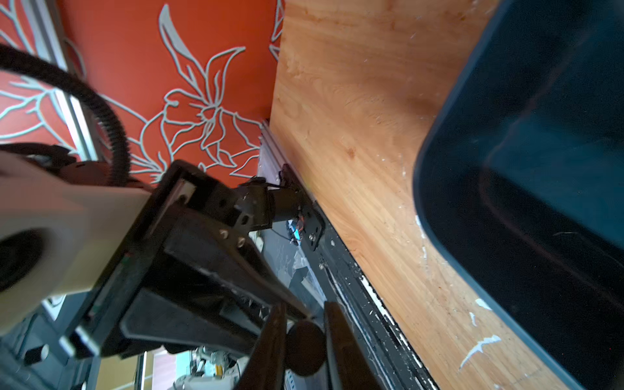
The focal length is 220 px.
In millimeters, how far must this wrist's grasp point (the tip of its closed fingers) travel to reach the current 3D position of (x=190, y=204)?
92

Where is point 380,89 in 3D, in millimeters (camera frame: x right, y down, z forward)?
(90, -112, 259)

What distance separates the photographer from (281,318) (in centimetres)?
8.4

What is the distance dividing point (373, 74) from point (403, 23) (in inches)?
2.13

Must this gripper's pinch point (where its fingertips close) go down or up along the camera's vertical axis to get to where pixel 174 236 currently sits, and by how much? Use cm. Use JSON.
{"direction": "up", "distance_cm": 3.0}

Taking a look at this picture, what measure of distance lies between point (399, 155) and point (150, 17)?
0.549 meters

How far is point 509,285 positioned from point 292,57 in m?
0.487

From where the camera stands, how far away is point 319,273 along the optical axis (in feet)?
1.365

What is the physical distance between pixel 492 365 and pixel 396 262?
0.105 metres

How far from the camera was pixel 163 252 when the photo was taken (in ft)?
0.353

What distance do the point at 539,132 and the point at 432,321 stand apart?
17.8 centimetres

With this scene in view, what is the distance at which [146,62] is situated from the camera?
481mm

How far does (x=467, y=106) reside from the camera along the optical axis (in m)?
0.135

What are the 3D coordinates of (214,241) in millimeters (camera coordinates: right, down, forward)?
(-44, 23, 107)

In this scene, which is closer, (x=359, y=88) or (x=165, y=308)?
(x=165, y=308)

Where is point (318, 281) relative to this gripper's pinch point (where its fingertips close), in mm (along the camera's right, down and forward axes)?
(26, 113, 325)

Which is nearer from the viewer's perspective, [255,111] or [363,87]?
[363,87]

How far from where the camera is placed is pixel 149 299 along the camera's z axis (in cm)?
10.4

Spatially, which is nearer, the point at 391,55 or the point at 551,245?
the point at 551,245

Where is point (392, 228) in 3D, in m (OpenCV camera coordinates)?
(0.102, 0.042, 0.257)

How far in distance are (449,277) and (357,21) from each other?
0.303m

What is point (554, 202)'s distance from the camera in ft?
0.448

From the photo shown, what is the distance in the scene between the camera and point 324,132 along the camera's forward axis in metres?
0.374

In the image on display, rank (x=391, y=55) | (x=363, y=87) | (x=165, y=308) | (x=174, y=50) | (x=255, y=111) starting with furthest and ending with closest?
(x=255, y=111), (x=174, y=50), (x=363, y=87), (x=391, y=55), (x=165, y=308)

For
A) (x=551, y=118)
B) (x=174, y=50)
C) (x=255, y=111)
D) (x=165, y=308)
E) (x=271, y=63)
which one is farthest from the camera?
(x=255, y=111)

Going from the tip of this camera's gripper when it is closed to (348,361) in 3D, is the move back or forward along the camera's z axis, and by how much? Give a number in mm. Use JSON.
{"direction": "back", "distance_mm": 33}

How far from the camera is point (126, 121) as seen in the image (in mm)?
529
